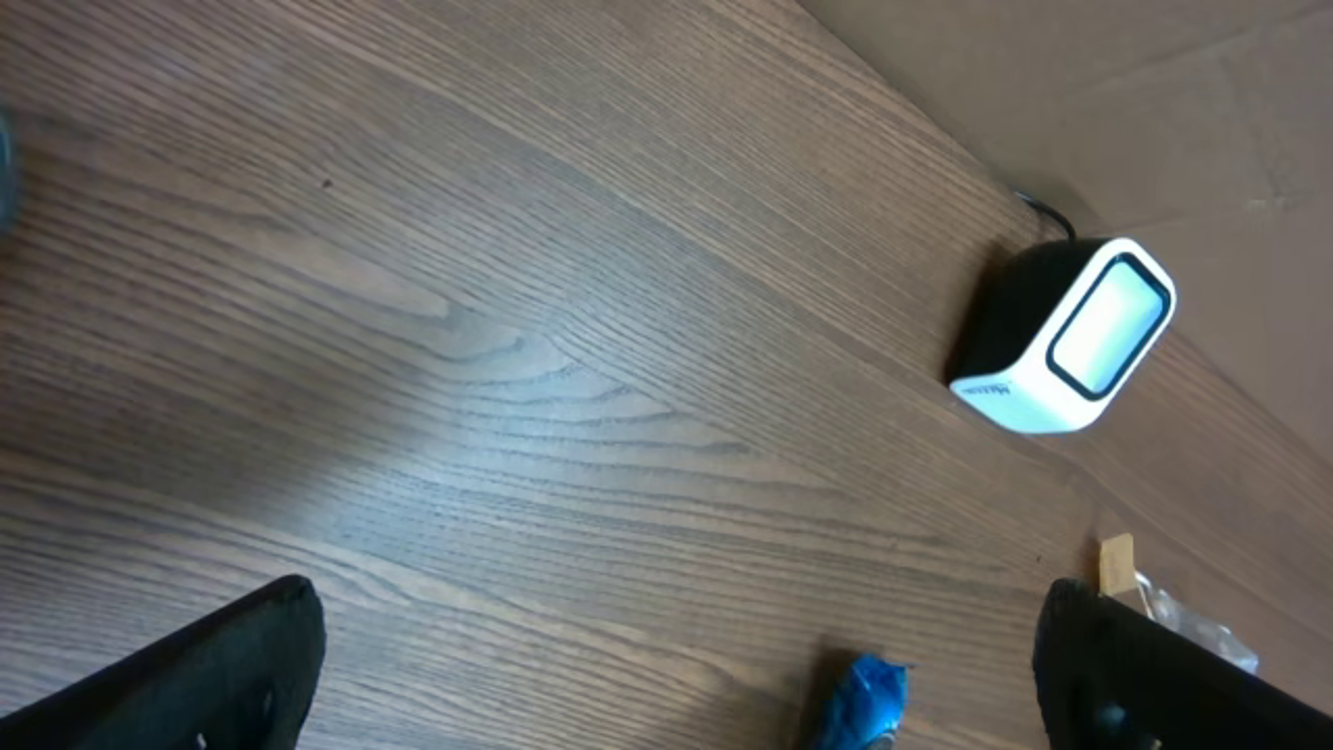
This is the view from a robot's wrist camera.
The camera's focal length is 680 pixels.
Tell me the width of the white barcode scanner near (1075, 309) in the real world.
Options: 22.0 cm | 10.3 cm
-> 10.3 cm
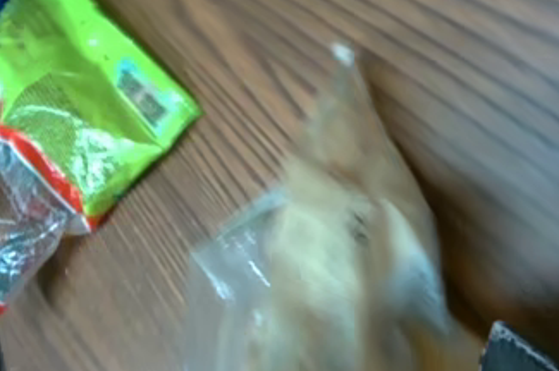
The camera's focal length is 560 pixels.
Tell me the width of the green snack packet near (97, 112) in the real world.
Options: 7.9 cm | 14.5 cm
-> 7.9 cm
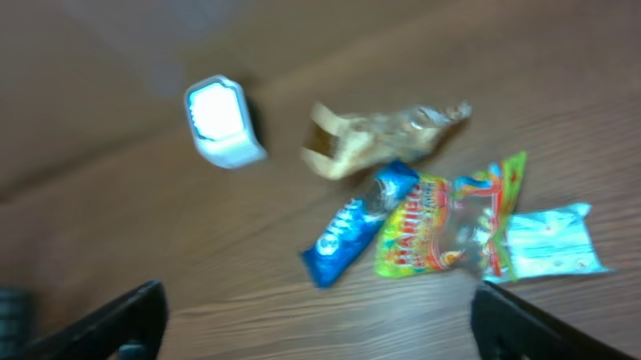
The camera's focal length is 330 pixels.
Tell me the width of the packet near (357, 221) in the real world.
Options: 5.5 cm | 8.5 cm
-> 5.5 cm
